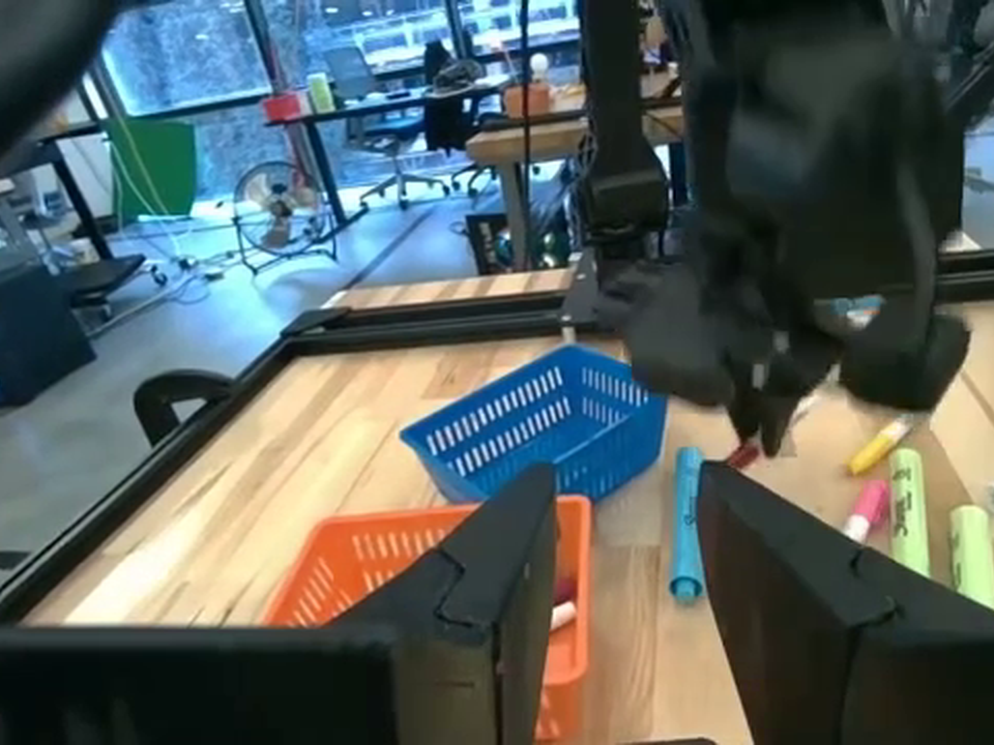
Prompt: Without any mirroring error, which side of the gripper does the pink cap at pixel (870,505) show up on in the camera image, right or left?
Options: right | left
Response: right

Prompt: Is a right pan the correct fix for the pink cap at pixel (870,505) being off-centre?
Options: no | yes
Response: yes

